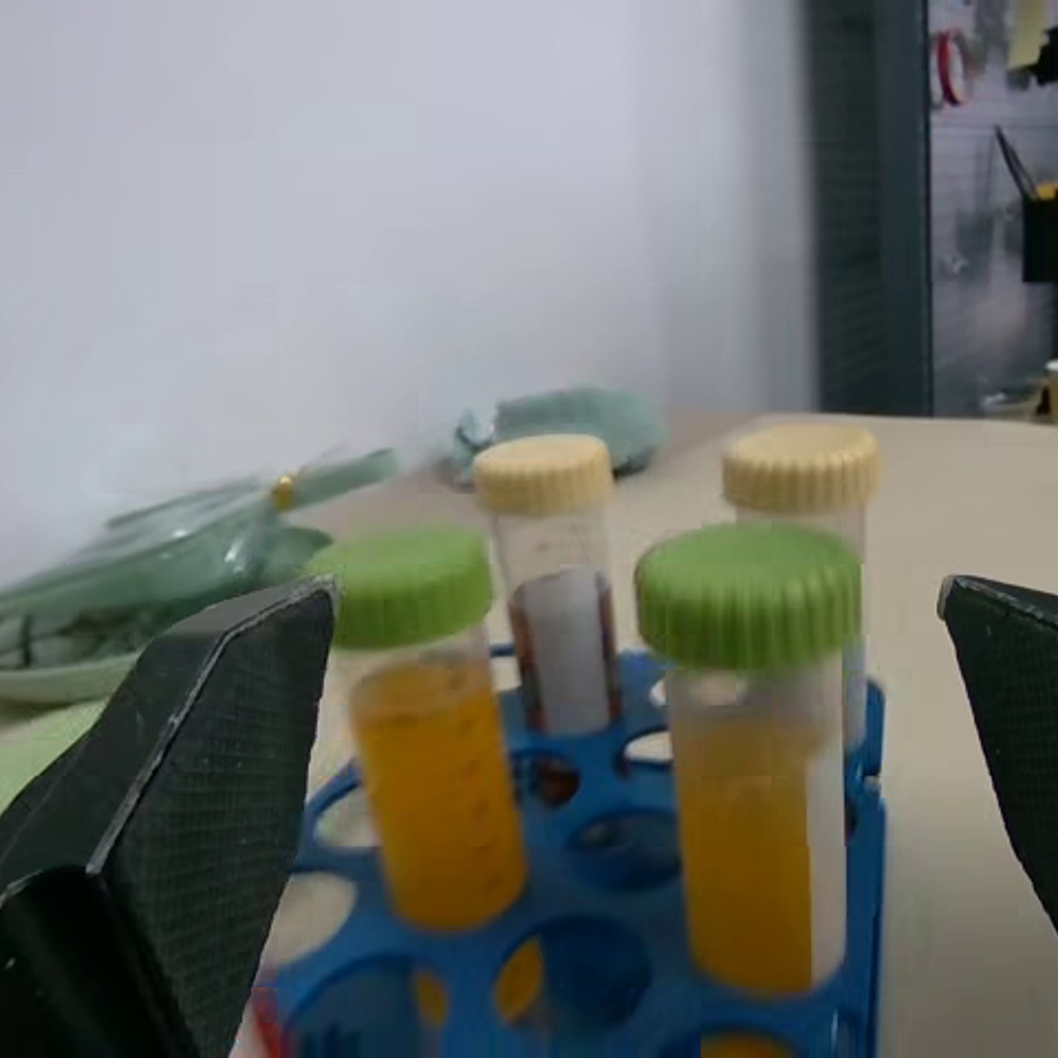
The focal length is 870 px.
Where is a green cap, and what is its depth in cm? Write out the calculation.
Pixel: (743, 596)
Edge pixels: (638, 597), (858, 597)
Size in pixels = 858 - 638 = 220 px
Real size: about 3.3 cm
Depth = focal length * real size / size in pixels = 870 * 3.3 / 220 = 13.1 cm
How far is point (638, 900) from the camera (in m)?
0.169
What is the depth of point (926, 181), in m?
1.044
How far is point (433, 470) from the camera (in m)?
0.734
